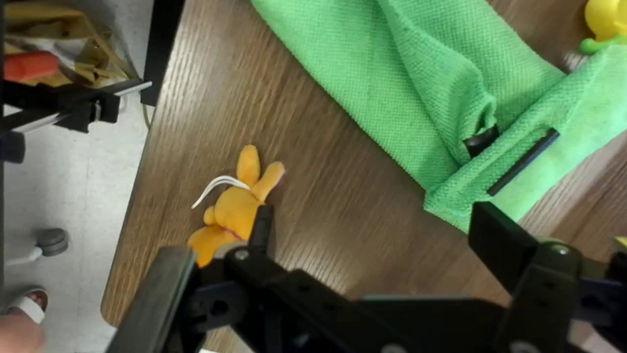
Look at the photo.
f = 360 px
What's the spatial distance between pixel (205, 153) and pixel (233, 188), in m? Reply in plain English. The Euclidean distance from pixel (205, 153) to pixel (233, 188) measures 0.029 m.
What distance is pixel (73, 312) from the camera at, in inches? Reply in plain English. From the lens, pixel (73, 312) is about 47.3 in away.
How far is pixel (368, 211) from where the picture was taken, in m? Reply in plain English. From the viewpoint of this photo, pixel (368, 211) is 0.253 m away.
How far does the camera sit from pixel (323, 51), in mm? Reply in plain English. Seen from the camera, pixel (323, 51) lies at a depth of 200 mm.
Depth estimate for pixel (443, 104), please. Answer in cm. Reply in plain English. Pixel (443, 104) sits 20.7 cm from the camera.
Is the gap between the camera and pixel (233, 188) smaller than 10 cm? no
